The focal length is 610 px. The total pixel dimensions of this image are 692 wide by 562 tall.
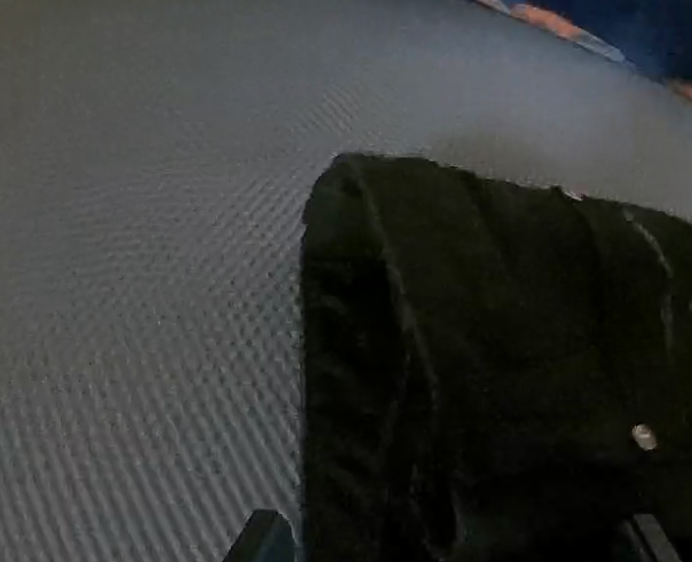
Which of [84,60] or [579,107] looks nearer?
[84,60]

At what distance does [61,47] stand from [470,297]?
10.62 inches

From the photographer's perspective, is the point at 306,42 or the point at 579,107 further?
the point at 579,107

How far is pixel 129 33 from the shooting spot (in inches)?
12.74

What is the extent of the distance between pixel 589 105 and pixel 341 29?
0.198 meters

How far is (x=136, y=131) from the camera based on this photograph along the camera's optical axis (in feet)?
0.910

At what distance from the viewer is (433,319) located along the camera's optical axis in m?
0.192

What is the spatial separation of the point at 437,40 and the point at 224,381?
310 millimetres

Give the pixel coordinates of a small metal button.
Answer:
(640,437)

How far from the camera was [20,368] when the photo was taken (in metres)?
0.192

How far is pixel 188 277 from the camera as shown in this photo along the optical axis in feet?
0.774

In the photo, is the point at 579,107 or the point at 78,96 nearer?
the point at 78,96

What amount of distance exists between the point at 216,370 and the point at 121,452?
0.046 m

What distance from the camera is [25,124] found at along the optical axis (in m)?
0.262

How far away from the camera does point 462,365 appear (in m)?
0.184

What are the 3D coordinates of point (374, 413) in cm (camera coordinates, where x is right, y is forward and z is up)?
(0.9, 20.3, -4.5)

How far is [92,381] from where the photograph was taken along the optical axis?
19.8 cm

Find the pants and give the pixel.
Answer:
(547, 386)

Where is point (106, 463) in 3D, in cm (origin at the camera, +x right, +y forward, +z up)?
(-8.0, 18.3, -5.6)
